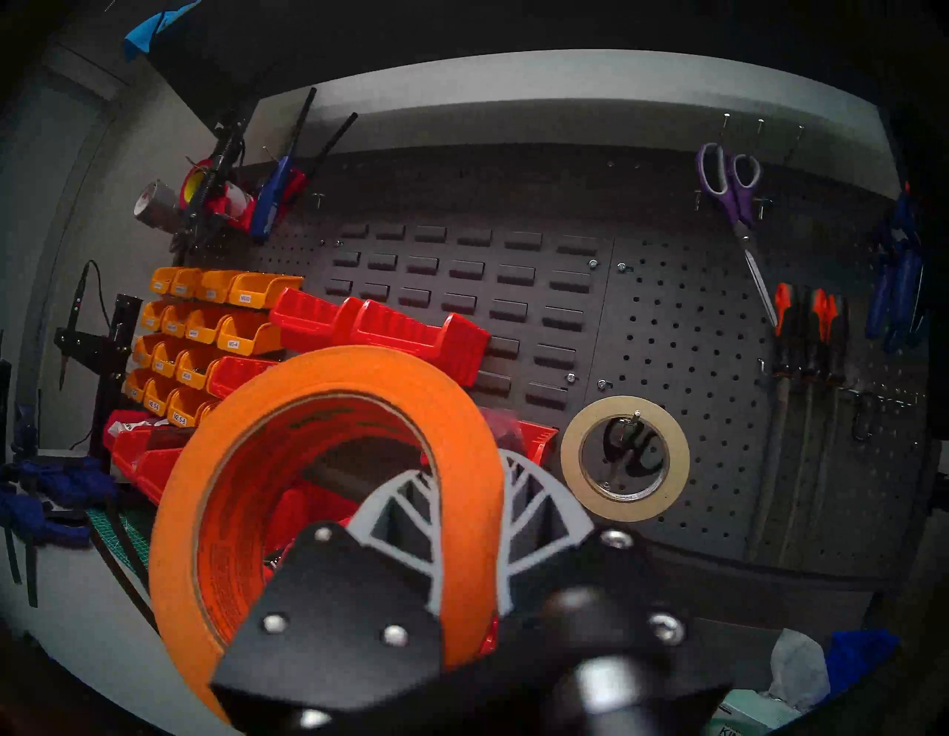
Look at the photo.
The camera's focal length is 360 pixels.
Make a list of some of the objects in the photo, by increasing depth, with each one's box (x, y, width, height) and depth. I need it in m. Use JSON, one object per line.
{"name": "beige masking tape roll", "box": [561, 396, 129, 126], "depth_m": 0.296}
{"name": "purple scissors", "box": [696, 143, 81, 184], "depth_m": 0.331}
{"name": "red plastic bin", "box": [350, 300, 140, 87], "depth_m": 0.380}
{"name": "red plastic bin", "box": [270, 289, 93, 64], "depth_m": 0.392}
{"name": "red plastic bin", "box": [132, 447, 51, 58], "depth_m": 0.451}
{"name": "red plastic bin", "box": [205, 355, 72, 44], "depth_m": 0.453}
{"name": "red plastic bin", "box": [111, 426, 42, 58], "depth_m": 0.488}
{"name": "orange plastic bin", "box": [217, 312, 65, 44], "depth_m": 0.585}
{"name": "orange plastic bin", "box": [195, 270, 50, 33], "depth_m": 0.585}
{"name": "orange plastic bin", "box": [227, 273, 76, 36], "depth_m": 0.587}
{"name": "gray tape roll", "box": [133, 180, 46, 54], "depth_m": 0.607}
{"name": "orange plastic bin", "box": [175, 344, 47, 46], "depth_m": 0.607}
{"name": "orange plastic bin", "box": [160, 302, 39, 36], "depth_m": 0.639}
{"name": "orange plastic bin", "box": [151, 337, 37, 41], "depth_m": 0.640}

